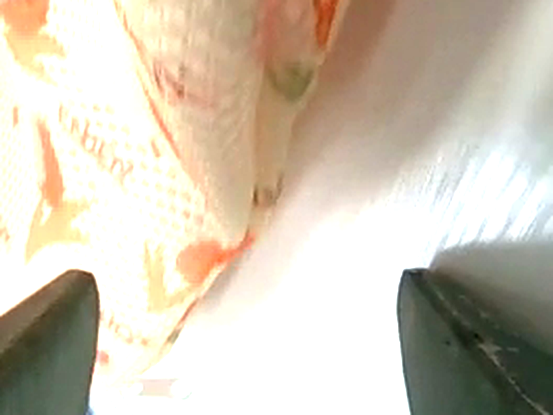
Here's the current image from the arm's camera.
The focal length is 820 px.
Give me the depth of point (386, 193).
149mm
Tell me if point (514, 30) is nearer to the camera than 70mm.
nope
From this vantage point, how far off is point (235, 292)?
225mm
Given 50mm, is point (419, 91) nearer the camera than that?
nope
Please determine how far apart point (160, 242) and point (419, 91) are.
63mm
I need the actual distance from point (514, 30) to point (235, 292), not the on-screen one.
131mm
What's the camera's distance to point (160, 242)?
165mm
